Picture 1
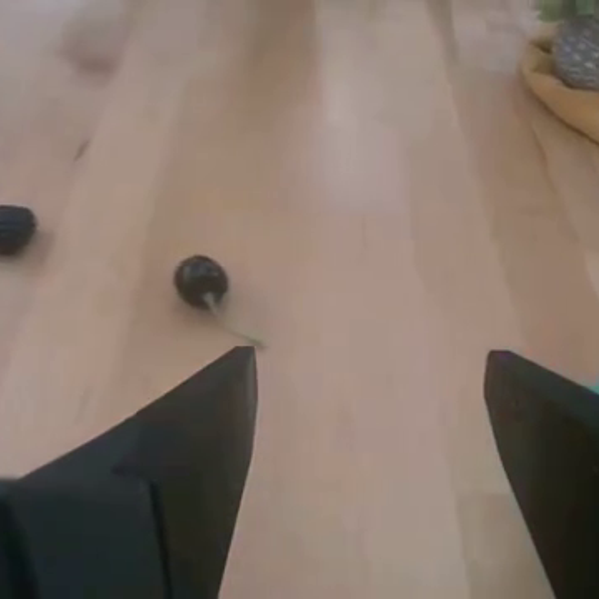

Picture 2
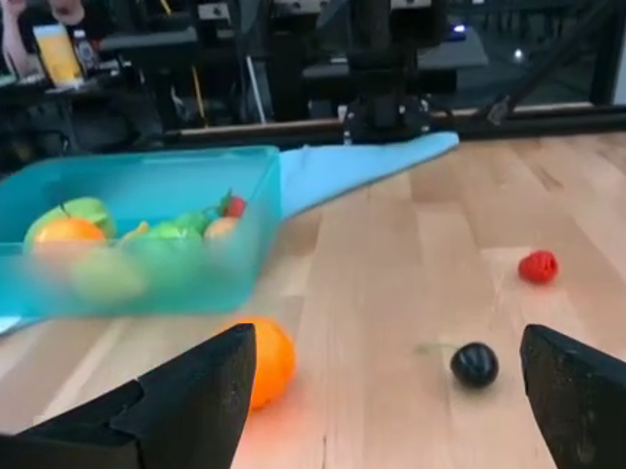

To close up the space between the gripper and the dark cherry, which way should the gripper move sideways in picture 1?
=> left
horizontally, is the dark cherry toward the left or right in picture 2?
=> right
